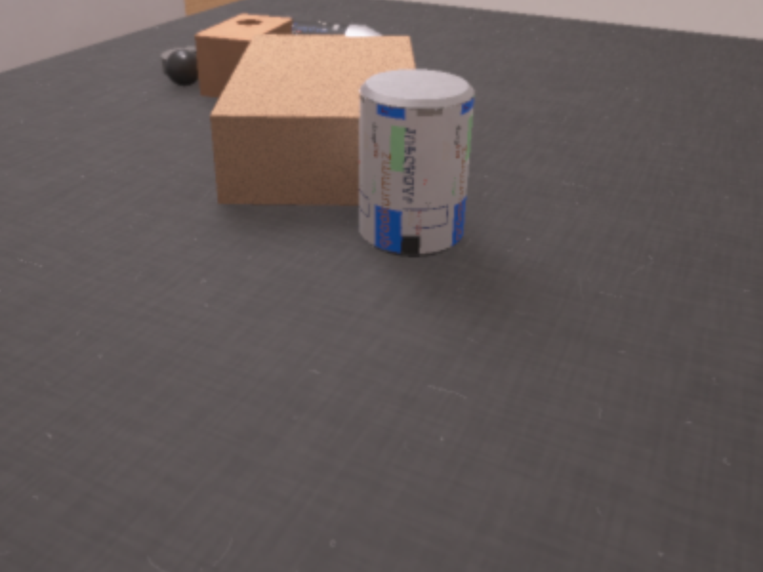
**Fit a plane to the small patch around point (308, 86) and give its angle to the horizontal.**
~0 degrees

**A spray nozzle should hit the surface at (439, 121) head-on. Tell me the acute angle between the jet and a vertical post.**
~90 degrees

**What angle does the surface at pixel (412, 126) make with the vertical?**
~0 degrees

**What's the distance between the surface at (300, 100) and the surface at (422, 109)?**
~15.0 cm

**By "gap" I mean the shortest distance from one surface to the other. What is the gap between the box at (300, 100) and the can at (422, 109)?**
~0.8 cm

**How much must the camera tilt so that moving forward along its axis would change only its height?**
~58 degrees

